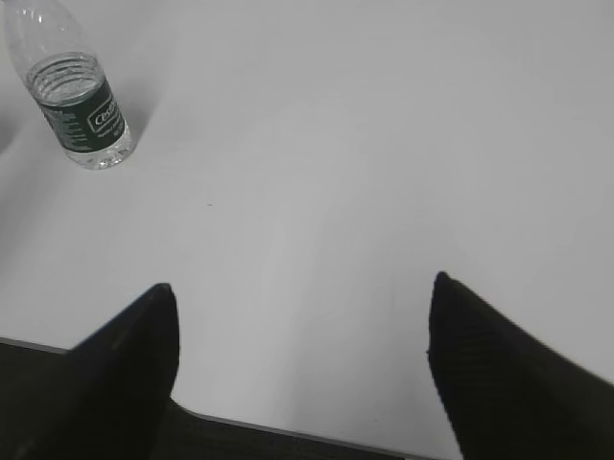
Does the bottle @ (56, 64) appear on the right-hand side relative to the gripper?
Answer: No
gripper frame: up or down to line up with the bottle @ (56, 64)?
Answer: Up
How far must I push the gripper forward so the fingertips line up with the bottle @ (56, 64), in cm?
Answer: 26.9 centimetres
